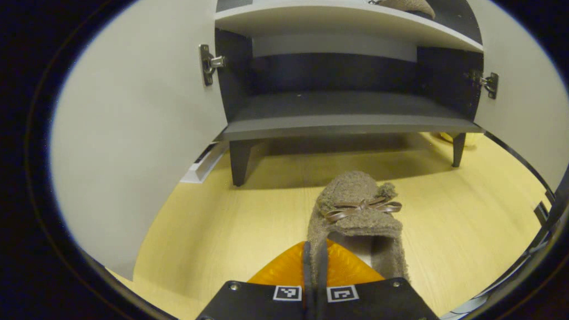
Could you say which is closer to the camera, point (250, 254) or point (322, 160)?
point (250, 254)

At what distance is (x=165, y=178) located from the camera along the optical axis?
0.123 metres

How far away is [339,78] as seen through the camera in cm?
38.0

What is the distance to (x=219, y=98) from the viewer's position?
0.210 meters

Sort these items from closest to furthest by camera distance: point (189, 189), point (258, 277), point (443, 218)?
1. point (258, 277)
2. point (443, 218)
3. point (189, 189)

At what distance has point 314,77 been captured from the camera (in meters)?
0.384

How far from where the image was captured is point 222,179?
0.322 m

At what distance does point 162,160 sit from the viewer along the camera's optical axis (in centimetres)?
12.1

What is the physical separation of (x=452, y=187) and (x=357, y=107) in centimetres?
24.9

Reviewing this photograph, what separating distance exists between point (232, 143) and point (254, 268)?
0.198m

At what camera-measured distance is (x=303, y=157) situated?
348 millimetres

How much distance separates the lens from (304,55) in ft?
1.150

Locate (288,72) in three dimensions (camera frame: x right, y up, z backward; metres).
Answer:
(0.004, 0.237, -0.380)

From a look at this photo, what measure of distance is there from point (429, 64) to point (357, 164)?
0.361 metres

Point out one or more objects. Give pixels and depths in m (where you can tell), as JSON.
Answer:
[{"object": "fuzzy brown slipper", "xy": [362, 214]}, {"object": "open shoe cabinet", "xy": [341, 124], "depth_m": 0.200}, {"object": "wooden floor", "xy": [221, 230], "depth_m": 0.226}]

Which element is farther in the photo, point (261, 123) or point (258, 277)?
point (261, 123)

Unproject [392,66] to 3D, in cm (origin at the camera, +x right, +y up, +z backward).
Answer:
(27.6, 28.3, -34.0)

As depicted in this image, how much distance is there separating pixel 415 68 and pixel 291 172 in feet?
1.520
